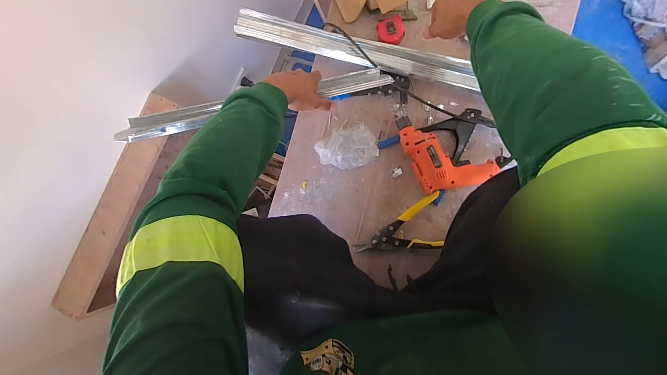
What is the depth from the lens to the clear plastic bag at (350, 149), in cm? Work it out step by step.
Edge pixels: (319, 161), (375, 136)
Real span across the line of sight ≈ 15.3 cm
Span in the image = √((375 - 319)² + (161 - 136)²) = 61 px
Focal length ≈ 290 px
Depth = focal length × real span / span in the image = 290 × 15.3 / 61 = 72.7 cm
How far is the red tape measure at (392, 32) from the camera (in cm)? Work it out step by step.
Edge pixels: (397, 14), (397, 45)
Real span across the line of sight ≈ 7.9 cm
Span in the image = 45 - 14 = 31 px
Depth = focal length × real span / span in the image = 290 × 7.9 / 31 = 73.9 cm
